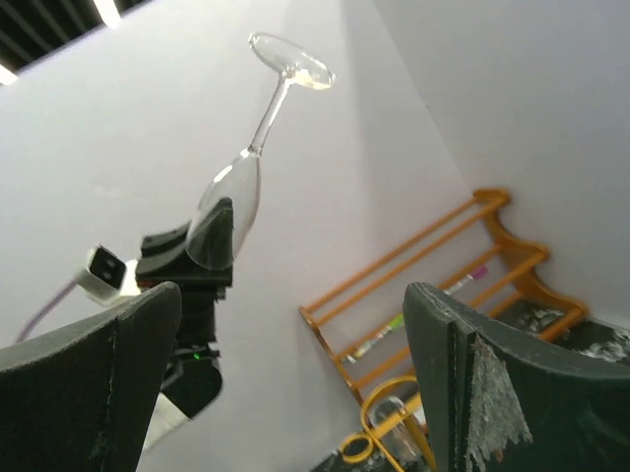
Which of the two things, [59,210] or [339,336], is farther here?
[339,336]

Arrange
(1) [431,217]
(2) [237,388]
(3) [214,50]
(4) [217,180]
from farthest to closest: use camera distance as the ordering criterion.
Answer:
(1) [431,217], (2) [237,388], (3) [214,50], (4) [217,180]

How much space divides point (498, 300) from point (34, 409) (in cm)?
101.4

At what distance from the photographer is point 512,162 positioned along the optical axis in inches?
30.78

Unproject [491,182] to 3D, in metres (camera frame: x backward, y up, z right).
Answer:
(-0.864, 0.114, 0.380)

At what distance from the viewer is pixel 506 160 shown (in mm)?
789

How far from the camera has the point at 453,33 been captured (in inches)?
28.52

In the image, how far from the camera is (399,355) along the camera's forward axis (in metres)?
0.841

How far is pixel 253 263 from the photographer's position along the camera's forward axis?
81.8cm

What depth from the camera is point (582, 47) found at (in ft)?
1.811

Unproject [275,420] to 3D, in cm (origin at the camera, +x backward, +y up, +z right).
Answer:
(-87.0, -40.5, -8.7)

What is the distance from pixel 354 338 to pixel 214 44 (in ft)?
2.176

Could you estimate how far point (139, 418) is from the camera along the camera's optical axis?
0.108 metres

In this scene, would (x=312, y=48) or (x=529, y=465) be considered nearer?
(x=529, y=465)

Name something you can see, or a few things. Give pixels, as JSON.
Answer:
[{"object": "rack", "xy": [393, 420]}, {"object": "glass", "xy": [230, 202]}]

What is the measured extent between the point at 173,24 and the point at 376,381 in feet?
2.671

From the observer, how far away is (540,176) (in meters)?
0.740

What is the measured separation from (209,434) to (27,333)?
40.5 centimetres
